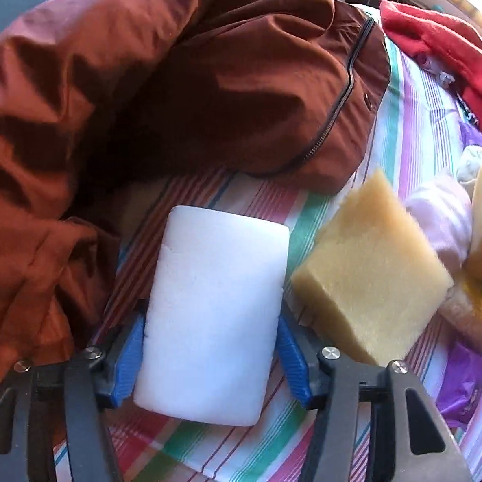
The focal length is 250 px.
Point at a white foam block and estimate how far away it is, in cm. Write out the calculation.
Location: (214, 311)
Endpoints: (148, 306), (277, 328)
Apparent size = sqrt((277 - 148)^2 + (328 - 306)^2) = 131 px
Real size ≈ 5.5 cm
Depth = focal length * real size / apparent size = 250 * 5.5 / 131 = 10.5 cm
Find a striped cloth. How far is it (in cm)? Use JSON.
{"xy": [257, 446], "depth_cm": 10.2}
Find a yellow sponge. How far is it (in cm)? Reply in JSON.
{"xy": [371, 291], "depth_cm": 9.5}
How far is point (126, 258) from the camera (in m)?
0.141
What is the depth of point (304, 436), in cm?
10.1
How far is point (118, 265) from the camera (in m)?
0.139
